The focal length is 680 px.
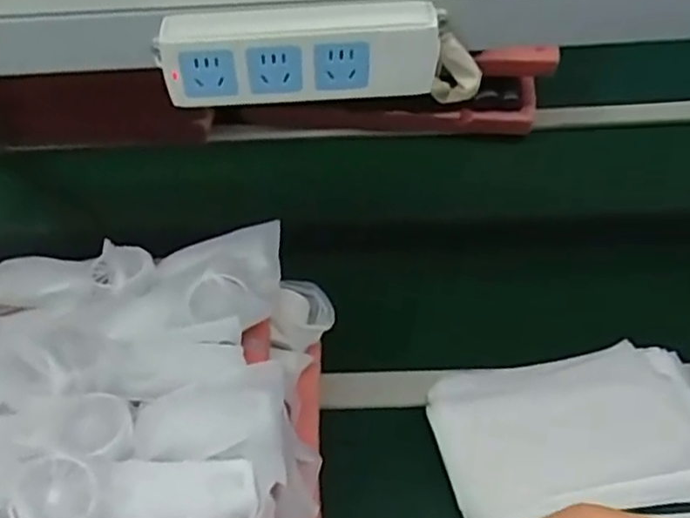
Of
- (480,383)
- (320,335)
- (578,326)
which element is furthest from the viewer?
(578,326)

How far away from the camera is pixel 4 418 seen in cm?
48.7

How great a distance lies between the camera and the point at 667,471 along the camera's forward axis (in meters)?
0.670

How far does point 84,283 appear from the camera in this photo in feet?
1.901

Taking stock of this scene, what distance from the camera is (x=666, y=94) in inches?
42.80

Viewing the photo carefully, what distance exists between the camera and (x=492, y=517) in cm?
65.2

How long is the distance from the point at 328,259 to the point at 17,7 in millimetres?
487

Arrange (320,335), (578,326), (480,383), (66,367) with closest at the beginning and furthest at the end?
(66,367)
(320,335)
(480,383)
(578,326)

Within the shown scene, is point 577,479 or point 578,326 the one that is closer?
point 577,479

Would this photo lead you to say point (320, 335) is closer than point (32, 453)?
No

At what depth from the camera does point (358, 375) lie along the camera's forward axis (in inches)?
29.71

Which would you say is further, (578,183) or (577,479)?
(578,183)

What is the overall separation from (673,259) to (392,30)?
0.582m

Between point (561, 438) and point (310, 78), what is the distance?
449mm

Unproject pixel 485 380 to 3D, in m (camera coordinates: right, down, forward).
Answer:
(0.148, 0.129, 0.740)

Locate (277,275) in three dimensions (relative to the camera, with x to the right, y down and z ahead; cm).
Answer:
(-6.0, 1.5, 60.3)

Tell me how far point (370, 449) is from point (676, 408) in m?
0.313

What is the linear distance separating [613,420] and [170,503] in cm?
46.4

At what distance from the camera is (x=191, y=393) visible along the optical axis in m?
0.492

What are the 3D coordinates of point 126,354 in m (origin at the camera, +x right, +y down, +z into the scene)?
(-0.166, 0.073, 0.507)

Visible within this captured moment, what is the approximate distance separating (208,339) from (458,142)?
60.9 cm

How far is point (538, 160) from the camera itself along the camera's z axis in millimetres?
1052

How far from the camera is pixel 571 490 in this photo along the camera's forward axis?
659mm
